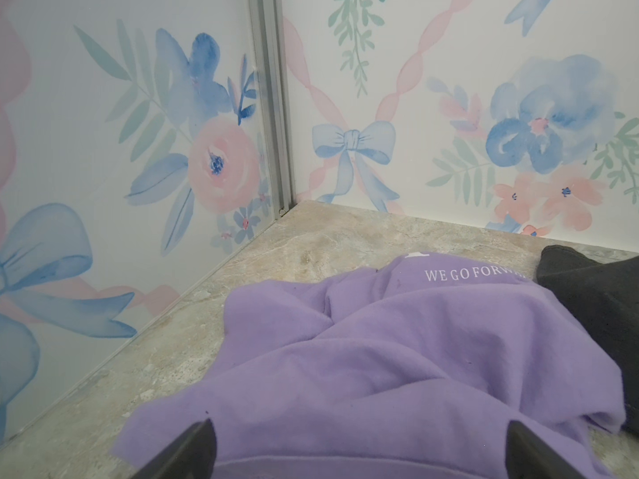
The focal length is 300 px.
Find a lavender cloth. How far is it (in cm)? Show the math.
Position in the image: (371, 378)
Edges: (183, 390), (622, 388)
Span in pixels = √((622 - 183)² + (390 - 388)²) = 439 px
Real span ≈ 25.5 cm
Distance from the camera = focal length · real span / span in pixels = 300 · 25.5 / 439 = 17.4 cm
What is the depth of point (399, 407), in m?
0.143
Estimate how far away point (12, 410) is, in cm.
23.4
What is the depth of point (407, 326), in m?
0.191
